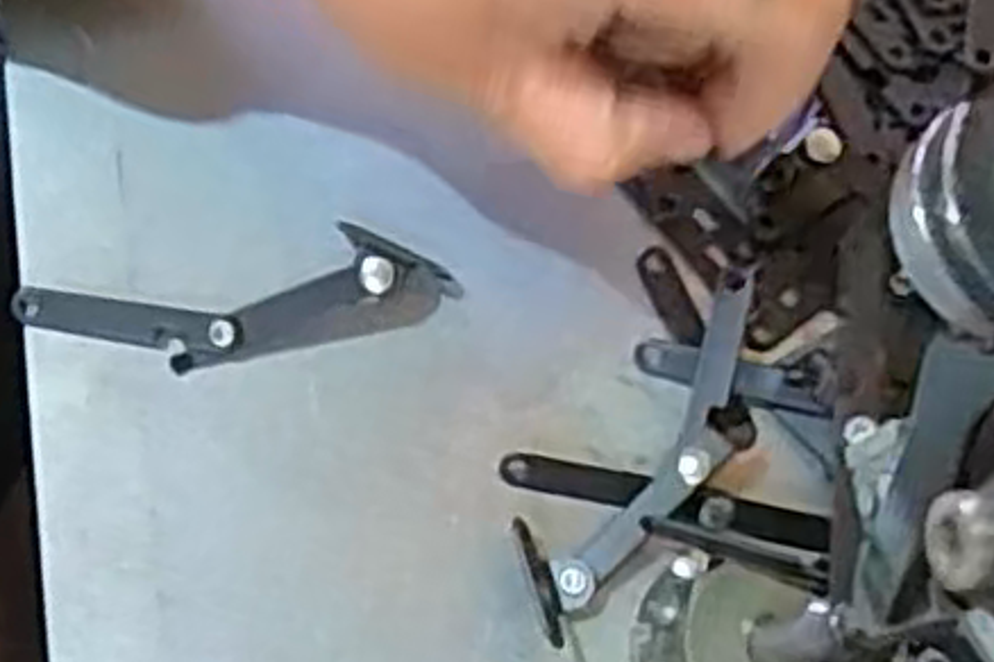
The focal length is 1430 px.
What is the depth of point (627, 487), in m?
0.32
